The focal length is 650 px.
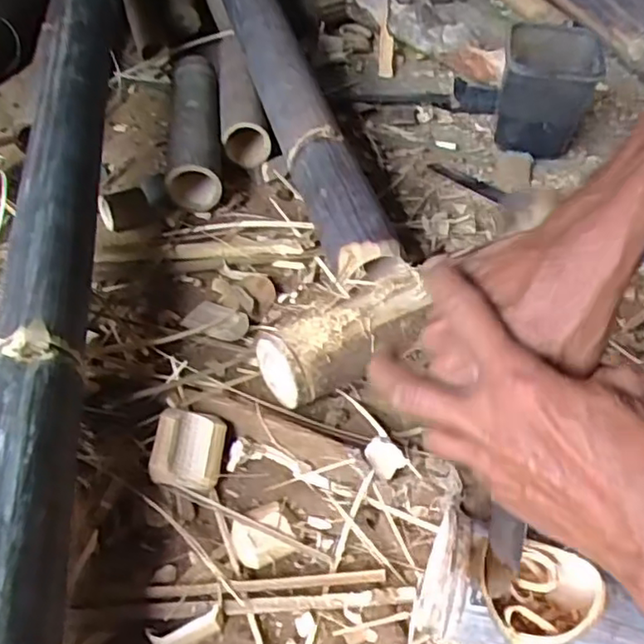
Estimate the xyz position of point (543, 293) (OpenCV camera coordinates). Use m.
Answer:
(0.106, -0.014, 0.310)

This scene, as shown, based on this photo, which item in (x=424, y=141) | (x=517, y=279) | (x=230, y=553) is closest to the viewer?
(x=517, y=279)

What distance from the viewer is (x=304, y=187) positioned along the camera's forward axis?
0.633 metres

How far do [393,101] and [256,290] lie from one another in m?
0.419

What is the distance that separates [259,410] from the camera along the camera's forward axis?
49.3 cm

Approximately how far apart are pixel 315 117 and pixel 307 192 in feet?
0.289

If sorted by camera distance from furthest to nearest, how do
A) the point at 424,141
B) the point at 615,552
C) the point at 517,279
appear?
1. the point at 424,141
2. the point at 517,279
3. the point at 615,552

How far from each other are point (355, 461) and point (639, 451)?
226 mm

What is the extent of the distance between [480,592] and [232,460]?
196 mm

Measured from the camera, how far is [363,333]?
1.640 ft

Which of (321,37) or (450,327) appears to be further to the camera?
(321,37)

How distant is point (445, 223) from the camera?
68.2cm

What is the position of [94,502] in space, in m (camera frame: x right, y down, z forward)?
(-0.157, 0.124, 0.447)

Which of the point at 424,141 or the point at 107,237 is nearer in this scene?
the point at 107,237

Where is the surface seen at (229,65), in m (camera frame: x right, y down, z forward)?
(-0.110, -0.305, 0.773)

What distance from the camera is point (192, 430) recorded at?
47.2 centimetres

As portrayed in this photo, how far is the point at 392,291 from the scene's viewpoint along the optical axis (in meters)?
0.523

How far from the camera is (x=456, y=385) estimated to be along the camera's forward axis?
1.090ft

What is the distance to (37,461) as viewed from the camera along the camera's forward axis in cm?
37.6

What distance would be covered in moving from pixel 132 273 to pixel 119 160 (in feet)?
0.663

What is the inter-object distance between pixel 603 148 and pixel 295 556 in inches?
26.90

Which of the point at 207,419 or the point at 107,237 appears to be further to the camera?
the point at 107,237

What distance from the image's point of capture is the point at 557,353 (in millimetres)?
313
